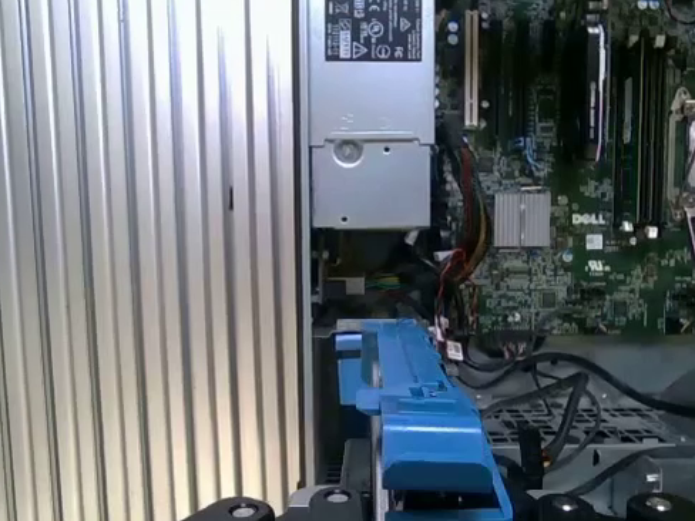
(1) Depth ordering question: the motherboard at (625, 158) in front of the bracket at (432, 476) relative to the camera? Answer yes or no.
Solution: No
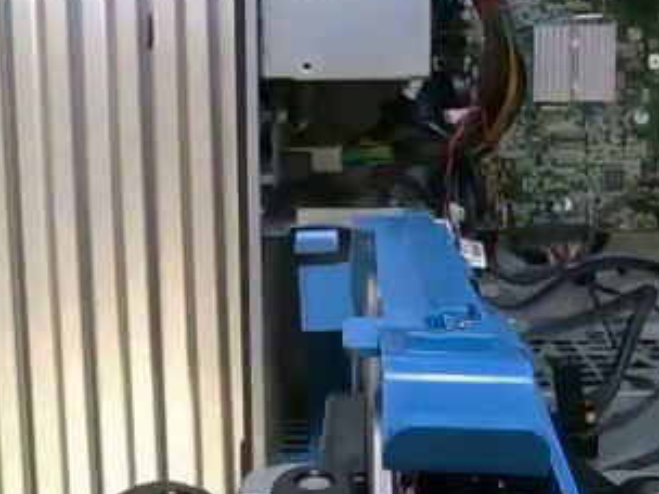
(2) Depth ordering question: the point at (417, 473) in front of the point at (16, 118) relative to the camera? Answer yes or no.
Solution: Yes
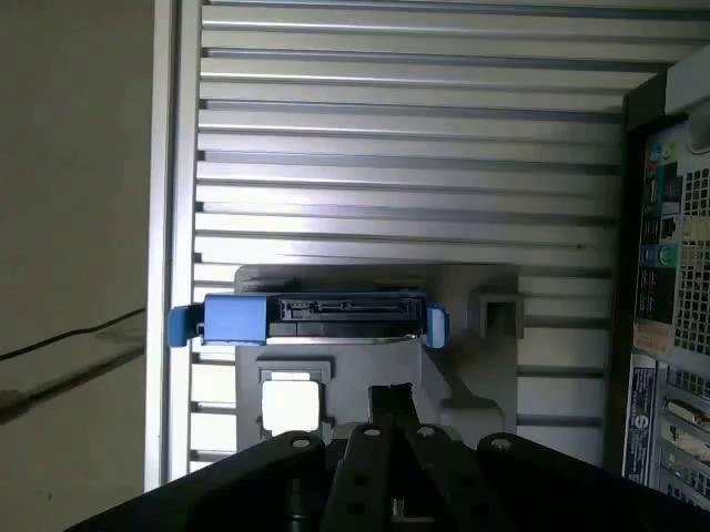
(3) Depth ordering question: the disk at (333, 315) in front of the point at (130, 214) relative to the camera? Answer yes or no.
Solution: Yes
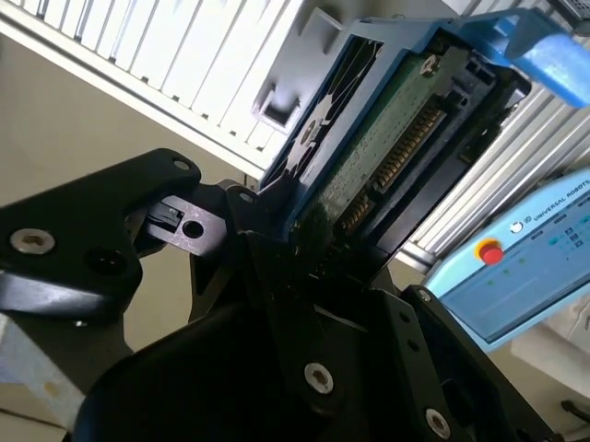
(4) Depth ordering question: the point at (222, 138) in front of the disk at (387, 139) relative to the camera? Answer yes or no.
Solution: No
